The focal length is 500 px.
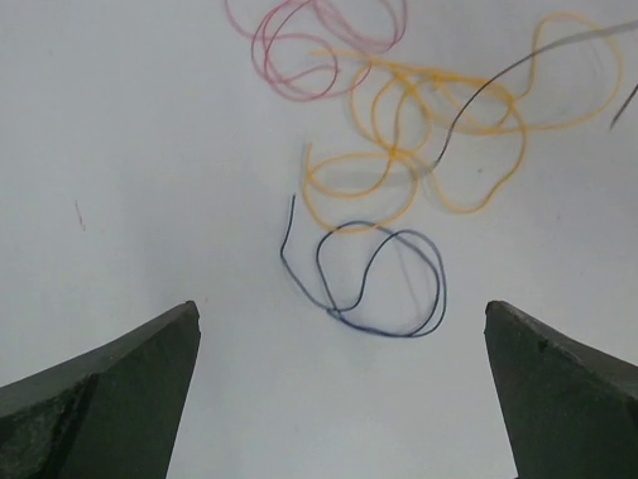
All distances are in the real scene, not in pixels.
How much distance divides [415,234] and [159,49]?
0.27 meters

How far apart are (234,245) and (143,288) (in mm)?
79

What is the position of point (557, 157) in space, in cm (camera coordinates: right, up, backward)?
(21.4, 7.4, -43.2)

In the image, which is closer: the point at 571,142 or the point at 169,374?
the point at 169,374

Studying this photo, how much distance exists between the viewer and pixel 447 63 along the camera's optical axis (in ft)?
1.46

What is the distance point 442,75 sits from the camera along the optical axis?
17.41 inches

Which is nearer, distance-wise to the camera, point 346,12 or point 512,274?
point 512,274

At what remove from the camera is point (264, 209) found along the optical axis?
1.359 ft

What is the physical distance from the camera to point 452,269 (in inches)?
16.15

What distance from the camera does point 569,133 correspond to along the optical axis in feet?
1.43

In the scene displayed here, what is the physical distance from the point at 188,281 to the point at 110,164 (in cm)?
11.7

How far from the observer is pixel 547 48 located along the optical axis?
1.480 feet

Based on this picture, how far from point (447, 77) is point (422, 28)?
53 millimetres

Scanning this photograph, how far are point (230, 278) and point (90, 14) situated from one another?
0.863 feet

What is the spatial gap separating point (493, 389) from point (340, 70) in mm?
303

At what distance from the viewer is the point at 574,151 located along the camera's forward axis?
433mm

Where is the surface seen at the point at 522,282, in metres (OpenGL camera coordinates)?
(0.173, -0.037, -0.410)

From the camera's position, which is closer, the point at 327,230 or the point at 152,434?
the point at 152,434

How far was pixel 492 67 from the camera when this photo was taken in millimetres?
445

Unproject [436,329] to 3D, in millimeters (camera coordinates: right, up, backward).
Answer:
(97, -74, -400)

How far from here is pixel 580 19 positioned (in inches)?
18.03

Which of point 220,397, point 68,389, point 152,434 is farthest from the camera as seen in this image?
point 220,397

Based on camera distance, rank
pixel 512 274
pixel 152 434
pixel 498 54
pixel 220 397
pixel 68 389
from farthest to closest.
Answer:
1. pixel 498 54
2. pixel 512 274
3. pixel 220 397
4. pixel 152 434
5. pixel 68 389
